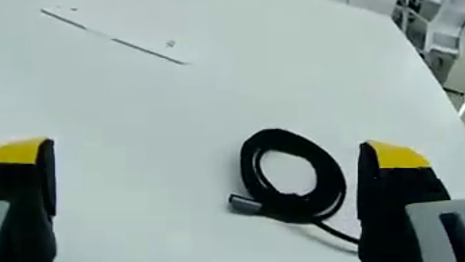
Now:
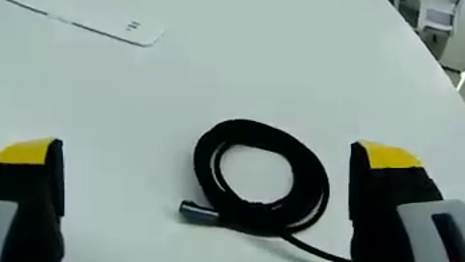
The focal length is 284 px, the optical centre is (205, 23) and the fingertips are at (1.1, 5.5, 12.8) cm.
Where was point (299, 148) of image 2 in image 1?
[322, 153]
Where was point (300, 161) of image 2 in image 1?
[323, 166]
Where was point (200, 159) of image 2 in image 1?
[244, 160]
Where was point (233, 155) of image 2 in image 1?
[269, 158]
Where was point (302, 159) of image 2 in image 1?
[324, 164]
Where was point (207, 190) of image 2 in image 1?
[248, 185]
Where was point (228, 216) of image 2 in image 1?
[267, 207]
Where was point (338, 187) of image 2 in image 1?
[351, 187]
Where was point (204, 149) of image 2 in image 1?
[247, 153]
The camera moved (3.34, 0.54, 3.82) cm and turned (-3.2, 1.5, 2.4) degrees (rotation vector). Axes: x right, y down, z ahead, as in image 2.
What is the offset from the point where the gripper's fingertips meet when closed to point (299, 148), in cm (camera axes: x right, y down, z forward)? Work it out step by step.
Same point in image 1: (322, 153)
Lens distortion: too large to triangulate
Depth by eye ≈ 19.4 cm
Right of the camera ≈ 7.2 cm
Down from the camera ≈ 9.5 cm
From the fingertips = (right, down, depth) - fingertips = (7.2, 9.5, 19.4) - (1.1, 5.5, 12.8) = (6.1, 4.0, 6.6) cm
Would closing now pinch that exact spot? no
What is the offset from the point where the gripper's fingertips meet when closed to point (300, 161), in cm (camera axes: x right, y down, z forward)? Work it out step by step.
Same point in image 1: (323, 166)
Lens distortion: too large to triangulate
Depth by eye ≈ 18.6 cm
Right of the camera ≈ 7.1 cm
Down from the camera ≈ 10.3 cm
From the fingertips = (right, down, depth) - fingertips = (7.1, 10.3, 18.6) - (1.1, 5.5, 12.8) = (6.0, 4.8, 5.8) cm
Would closing now pinch that exact spot? no
